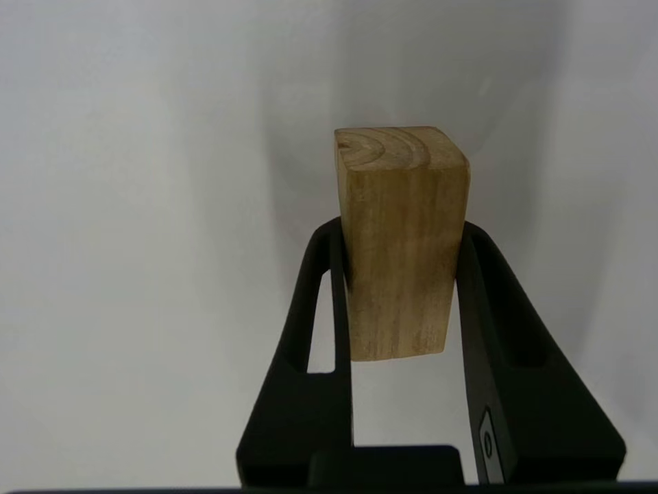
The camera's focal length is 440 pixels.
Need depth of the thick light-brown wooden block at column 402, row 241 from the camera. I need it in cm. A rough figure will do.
10 centimeters.
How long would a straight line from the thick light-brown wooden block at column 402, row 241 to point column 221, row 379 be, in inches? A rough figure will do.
4 inches.
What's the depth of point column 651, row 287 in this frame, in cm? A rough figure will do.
15 centimeters.
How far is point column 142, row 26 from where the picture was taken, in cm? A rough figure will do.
12 centimeters.
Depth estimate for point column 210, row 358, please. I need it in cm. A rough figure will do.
18 centimeters.
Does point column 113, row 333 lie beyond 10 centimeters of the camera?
Yes.
